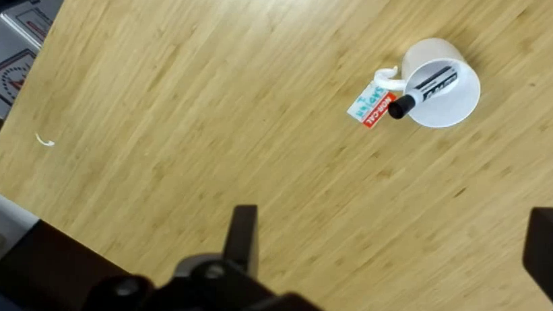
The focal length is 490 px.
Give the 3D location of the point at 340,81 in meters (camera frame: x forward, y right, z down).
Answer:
(0.576, 0.075, -0.087)

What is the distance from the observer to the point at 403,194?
0.640 m

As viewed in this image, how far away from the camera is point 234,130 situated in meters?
0.630

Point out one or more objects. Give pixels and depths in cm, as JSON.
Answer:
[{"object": "marker", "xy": [435, 84], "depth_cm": 48.0}]

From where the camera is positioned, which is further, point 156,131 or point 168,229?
point 168,229

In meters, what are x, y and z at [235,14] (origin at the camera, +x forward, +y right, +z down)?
(0.555, -0.045, -0.157)

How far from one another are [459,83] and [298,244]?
33.6 centimetres

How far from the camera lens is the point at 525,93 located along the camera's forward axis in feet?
1.814

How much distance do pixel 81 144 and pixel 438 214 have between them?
48.8cm

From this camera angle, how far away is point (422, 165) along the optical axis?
61.6 cm

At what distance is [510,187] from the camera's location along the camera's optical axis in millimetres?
616

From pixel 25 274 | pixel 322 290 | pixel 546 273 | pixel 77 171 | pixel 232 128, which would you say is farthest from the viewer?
pixel 25 274

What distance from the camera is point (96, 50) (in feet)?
1.983

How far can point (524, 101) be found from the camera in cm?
55.7

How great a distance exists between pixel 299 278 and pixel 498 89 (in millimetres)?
388

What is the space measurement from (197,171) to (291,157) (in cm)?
13.0

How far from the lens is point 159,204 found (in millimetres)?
709

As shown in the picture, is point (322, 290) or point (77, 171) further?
point (322, 290)
